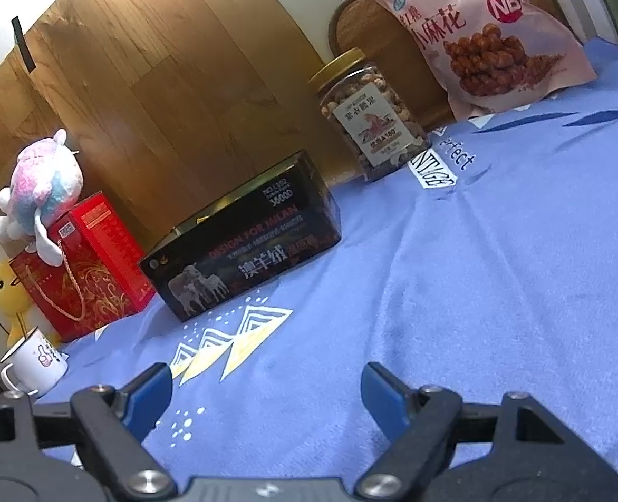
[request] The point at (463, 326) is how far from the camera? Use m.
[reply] Maybe 0.192 m.
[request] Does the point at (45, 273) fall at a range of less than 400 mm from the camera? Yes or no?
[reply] No
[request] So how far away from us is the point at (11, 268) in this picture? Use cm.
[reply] Its depth is about 52.5 cm.
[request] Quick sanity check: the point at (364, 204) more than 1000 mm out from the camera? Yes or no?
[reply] No
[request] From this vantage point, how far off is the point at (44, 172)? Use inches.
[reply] I'd estimate 18.2 in.
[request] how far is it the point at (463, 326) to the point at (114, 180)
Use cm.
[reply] Best guess: 55.7 cm.
